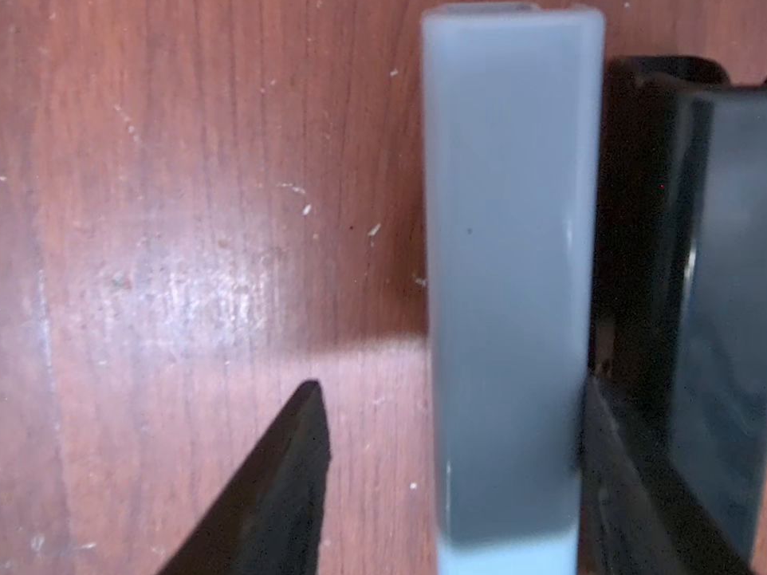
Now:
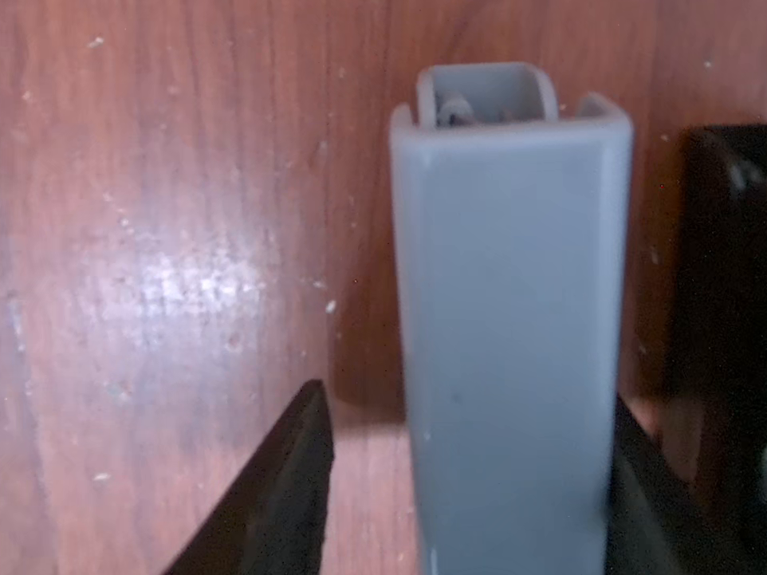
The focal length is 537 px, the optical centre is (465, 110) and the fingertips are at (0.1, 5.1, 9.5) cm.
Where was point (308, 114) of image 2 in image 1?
[290, 38]
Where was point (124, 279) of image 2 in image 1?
[129, 182]
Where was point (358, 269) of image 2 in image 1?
[331, 176]
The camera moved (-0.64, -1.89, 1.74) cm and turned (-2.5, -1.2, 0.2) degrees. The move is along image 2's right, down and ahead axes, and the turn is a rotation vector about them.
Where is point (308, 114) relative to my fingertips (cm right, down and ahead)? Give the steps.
Same point in image 1: (290, 38)
Lens distortion: small
Without the rotation = (290, 38) rotated by (2.5, 1.2, -0.2) degrees = (301, 15)
Shift in y = 15 - 114 = -99 px
Pixels from centre = 15 - 110 = -95 px
Depth = (focal length * move down - pixels from centre * move ahead) / shift = (537 * (-1.89) - (-95) * 1.74) / (-99) = (-1014.93 - (-165.3)) / (-99) = -849.63 / (-99) = 8.6 cm
Right of the camera = (x - centre x) * depth / focal length = (308 - 465) * 8.6 / 537 = -2.5 cm
Down from the camera = (y - centre y) * depth / focal length = (114 - 110) * 8.6 / 537 = 0.1 cm
From the fingertips = (right, down, depth) - fingertips = (-2.5, 0.1, 8.6) - (0.1, 5.1, 9.5) = (-2.6, -5.0, -0.9) cm
Between the fingers? no
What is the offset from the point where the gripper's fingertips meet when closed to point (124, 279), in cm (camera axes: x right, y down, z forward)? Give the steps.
Same point in image 1: (129, 182)
Lens distortion: small
Without the rotation = (129, 182) rotated by (2.5, 1.2, -0.2) degrees = (146, 159)
Shift in y = 159 - 279 = -120 px
Pixels from centre = 159 - 110 = 49 px
Depth = (focal length * move down - pixels from centre * move ahead) / shift = (537 * (-1.89) - 49 * 1.74) / (-120) = (-1014.93 - 85.26) / (-120) = -1100.19 / (-120) = 9.2 cm
Right of the camera: about -5.8 cm
Down from the camera: about 2.7 cm
From the fingertips = (right, down, depth) - fingertips = (-5.8, 2.7, 9.2) - (0.1, 5.1, 9.5) = (-5.9, -2.4, -0.3) cm
Between the fingers? no
